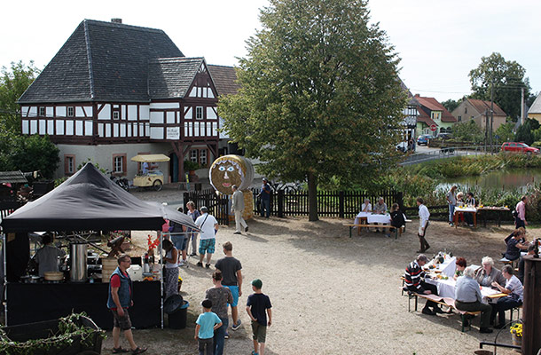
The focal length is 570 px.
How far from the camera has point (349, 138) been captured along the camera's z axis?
20.0 meters

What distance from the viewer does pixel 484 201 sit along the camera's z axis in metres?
24.5

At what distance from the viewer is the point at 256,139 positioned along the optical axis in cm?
2100

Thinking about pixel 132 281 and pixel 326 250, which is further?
pixel 326 250

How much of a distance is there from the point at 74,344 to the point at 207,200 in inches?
552

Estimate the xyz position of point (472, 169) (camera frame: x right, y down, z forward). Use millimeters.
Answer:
(17119, -715, 48500)

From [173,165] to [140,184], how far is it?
5925mm

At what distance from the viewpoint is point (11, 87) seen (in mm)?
47438

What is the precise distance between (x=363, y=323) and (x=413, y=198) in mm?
15108

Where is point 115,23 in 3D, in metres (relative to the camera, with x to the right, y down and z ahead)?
(-10.52, -10.46, 38.84)

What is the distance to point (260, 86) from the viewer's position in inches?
830

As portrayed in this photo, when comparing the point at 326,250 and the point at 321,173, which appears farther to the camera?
the point at 321,173

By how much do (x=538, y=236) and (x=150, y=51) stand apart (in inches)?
1123

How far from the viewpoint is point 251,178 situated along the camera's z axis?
2270 cm

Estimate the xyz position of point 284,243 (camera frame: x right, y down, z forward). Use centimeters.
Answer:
(45, 218, 1888)

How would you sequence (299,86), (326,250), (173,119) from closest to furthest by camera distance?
(326,250) < (299,86) < (173,119)

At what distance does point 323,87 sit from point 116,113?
61.6 ft

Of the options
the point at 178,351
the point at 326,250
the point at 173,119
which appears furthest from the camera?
the point at 173,119

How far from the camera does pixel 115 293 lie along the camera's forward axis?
9.27 metres

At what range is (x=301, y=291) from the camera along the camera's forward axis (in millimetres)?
13273

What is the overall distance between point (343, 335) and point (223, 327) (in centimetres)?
271

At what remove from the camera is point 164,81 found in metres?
37.7

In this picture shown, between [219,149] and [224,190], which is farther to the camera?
[219,149]
